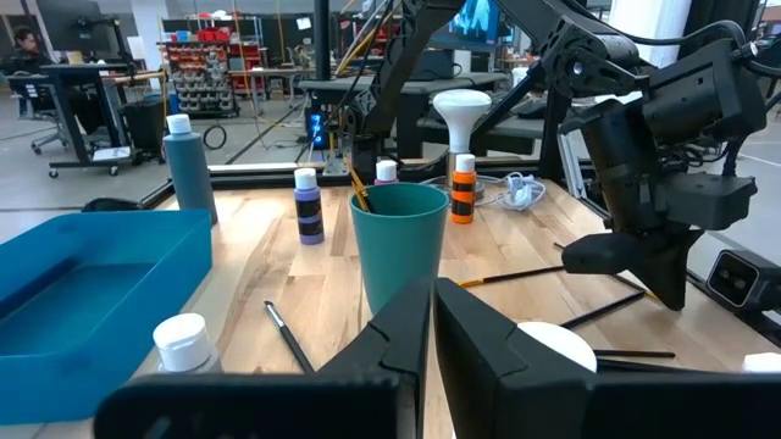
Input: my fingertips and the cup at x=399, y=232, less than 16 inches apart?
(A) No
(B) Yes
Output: (B)
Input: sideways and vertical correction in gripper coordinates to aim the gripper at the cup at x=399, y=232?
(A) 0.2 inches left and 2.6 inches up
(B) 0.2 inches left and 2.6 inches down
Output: (B)
